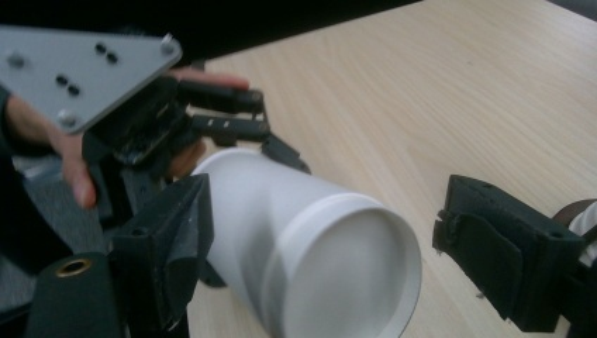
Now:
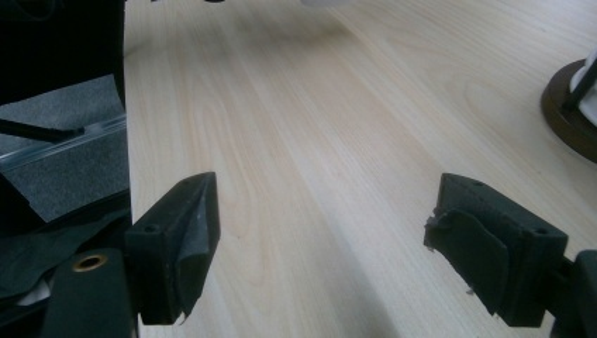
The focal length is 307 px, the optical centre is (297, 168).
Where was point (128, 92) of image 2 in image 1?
hidden
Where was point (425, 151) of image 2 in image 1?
[442, 285]
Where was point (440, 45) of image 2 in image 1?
[456, 162]
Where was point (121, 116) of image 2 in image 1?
hidden
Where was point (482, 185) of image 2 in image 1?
on the gripper
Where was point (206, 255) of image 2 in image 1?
on the gripper
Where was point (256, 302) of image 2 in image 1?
out of view
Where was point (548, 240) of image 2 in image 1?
on the gripper
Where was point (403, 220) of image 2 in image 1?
out of view
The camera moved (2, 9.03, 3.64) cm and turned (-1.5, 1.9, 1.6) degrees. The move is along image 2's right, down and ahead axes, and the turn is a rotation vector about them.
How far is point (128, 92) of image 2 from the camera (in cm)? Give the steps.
Same point in image 1: hidden, so can't triangulate
Estimated depth ~ 27.8 cm
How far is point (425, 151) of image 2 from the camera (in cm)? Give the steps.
Same point in image 1: (442, 285)
Lens distortion: small
With the camera's turn undone = (442, 285) rotated by (1.5, -1.9, -1.6) degrees = (431, 270)
Disparity in y = 270 - 151 = 119 px
Pixels from centre = 270 - 168 = 102 px
Depth = (focal length * move down - pixels from centre * move ahead) / disparity = (307 * 9.03 - 102 * 3.64) / 119 = (2772.21 - 371.28) / 119 = 2400.93 / 119 = 20.2 cm
